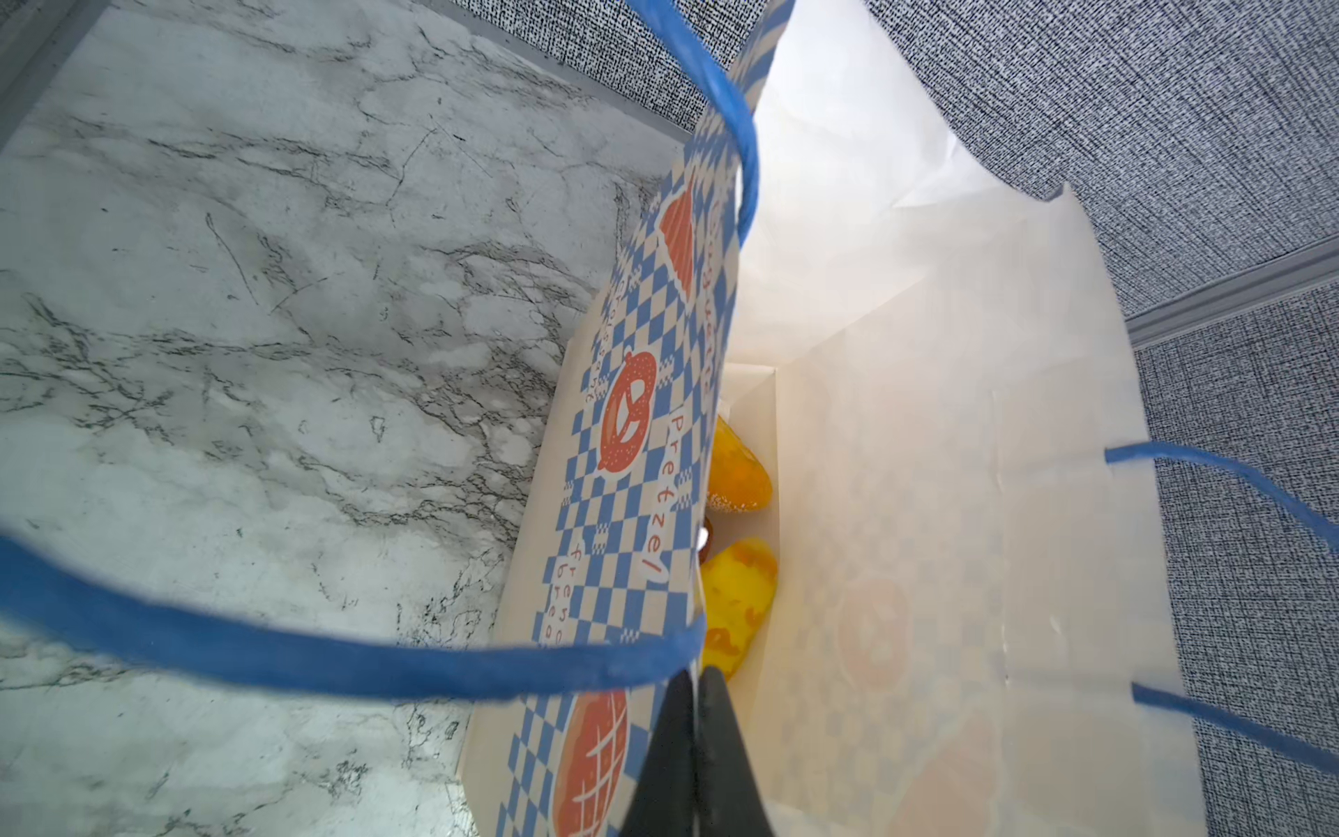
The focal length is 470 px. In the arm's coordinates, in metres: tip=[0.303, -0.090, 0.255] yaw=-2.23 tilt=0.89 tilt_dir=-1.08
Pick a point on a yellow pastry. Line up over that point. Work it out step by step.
Yellow pastry: pixel (741, 570)
Spot straight below the gripper: (680, 695)
Gap right in the picture ~ 0.120 m
Gap up in the picture ~ 0.030 m
Picture right, in the arm's axes = (cos(yaw), sin(yaw)) = (cos(-2.23), sin(-2.23)) = (-0.612, -0.790)
Picture up, in the arm's axes = (-sin(yaw), cos(yaw)) = (0.790, -0.612)
Move = gap right * picture right + gap up * picture up = 0.120 * (-0.612, -0.790) + 0.030 * (0.790, -0.612) = (-0.050, -0.113) m
Goal = tip + move = (0.303, -0.090) + (-0.050, -0.113) = (0.253, -0.203) m
Distance to move = sqrt((-0.050)**2 + (-0.113)**2) = 0.124 m
Already lined up (within 0.02 m)? 0.124 >= 0.02, so no
